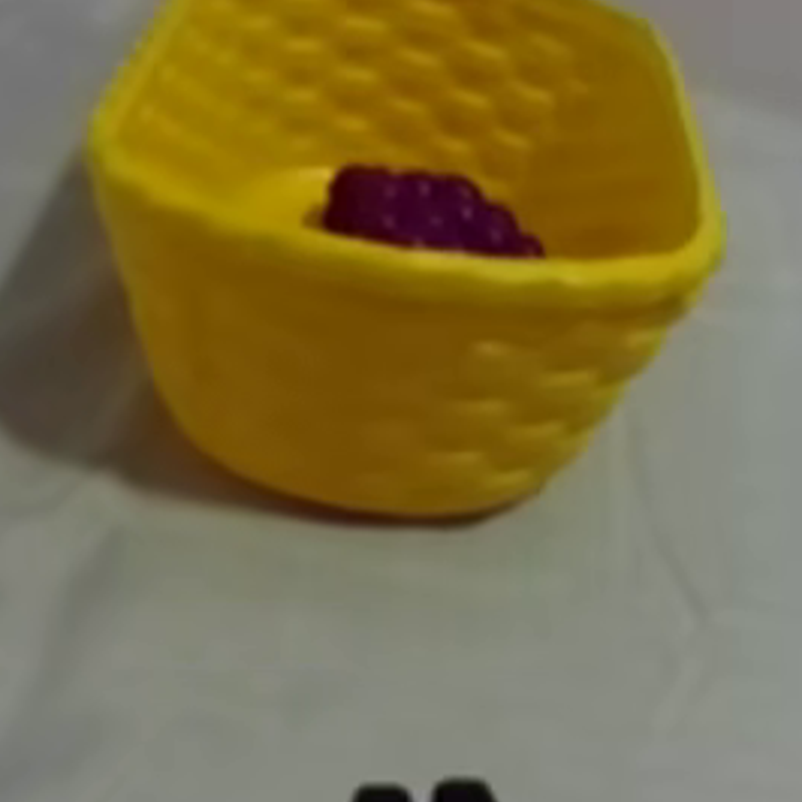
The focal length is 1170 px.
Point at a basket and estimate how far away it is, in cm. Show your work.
Position in the image: (390, 378)
Endpoints: (113, 242), (719, 242)
Span in the image = 719 - 113 = 606 px
True span ≈ 17.4 cm
Depth = focal length * true span / span in the image = 1170 * 17.4 / 606 = 33.6 cm
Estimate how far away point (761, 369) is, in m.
0.461
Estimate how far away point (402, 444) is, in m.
0.348
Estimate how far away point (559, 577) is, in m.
0.373
